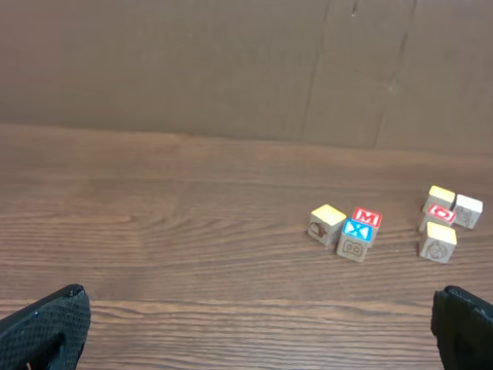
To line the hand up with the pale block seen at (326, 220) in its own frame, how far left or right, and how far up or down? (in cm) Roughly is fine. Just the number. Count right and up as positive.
8, -13
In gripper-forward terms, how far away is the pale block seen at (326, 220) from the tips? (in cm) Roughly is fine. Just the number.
25
